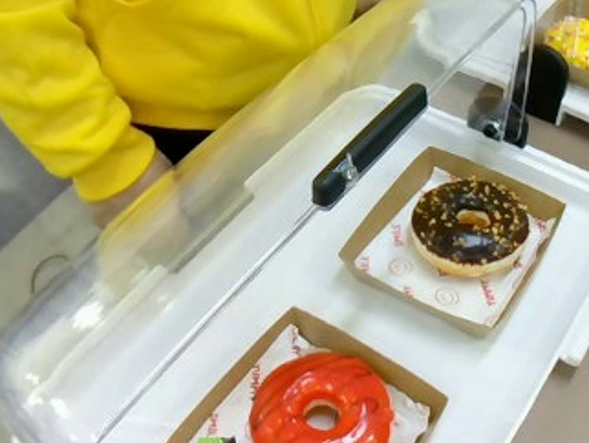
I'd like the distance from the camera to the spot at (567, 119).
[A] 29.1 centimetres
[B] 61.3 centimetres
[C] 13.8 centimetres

[B] 61.3 centimetres

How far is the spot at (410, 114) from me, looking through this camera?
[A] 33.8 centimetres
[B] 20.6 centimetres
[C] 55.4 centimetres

[A] 33.8 centimetres

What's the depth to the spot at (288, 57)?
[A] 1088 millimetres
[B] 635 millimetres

[B] 635 millimetres

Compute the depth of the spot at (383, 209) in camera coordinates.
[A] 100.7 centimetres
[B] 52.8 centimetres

[B] 52.8 centimetres

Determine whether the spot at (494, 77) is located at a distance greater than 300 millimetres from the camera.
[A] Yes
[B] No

[A] Yes

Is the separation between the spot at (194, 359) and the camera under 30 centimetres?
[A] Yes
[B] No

[B] No

